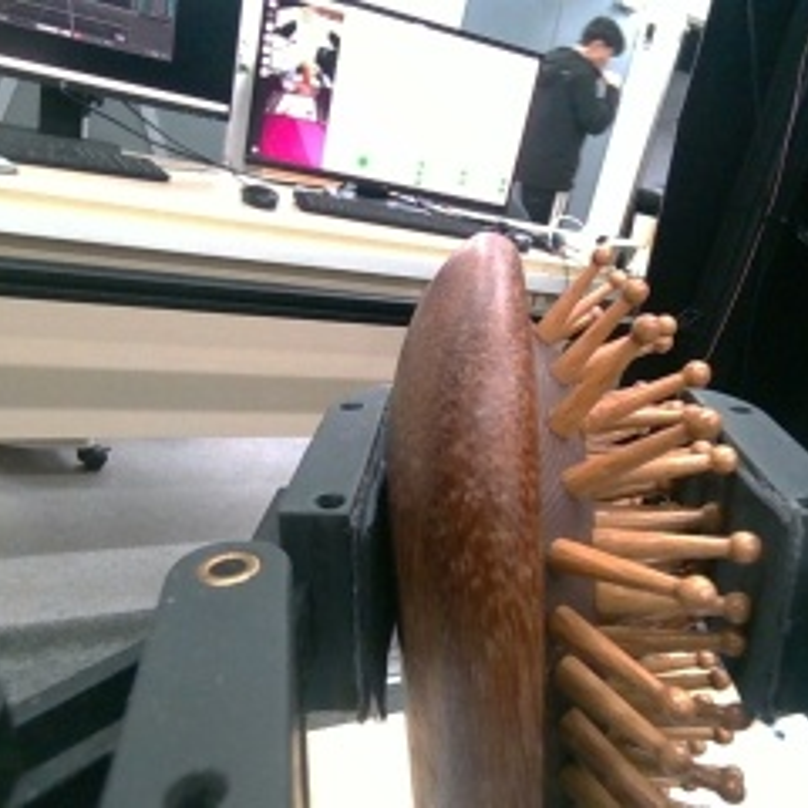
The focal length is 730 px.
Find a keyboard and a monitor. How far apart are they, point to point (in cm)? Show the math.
Keyboard: pixel (372, 210), depth ≈ 151.4 cm
Monitor: pixel (392, 95), depth ≈ 157.0 cm
Offset across the image ≈ 26.5 cm
Depth offset = 157.0 - 151.4 = 5.6 cm
Total distance = √(offset across the image² + depth offset²) = √(26.5² + 5.6²) = 27.1 cm
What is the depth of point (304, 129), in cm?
153.3
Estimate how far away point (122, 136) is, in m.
1.57
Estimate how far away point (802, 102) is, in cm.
118.8
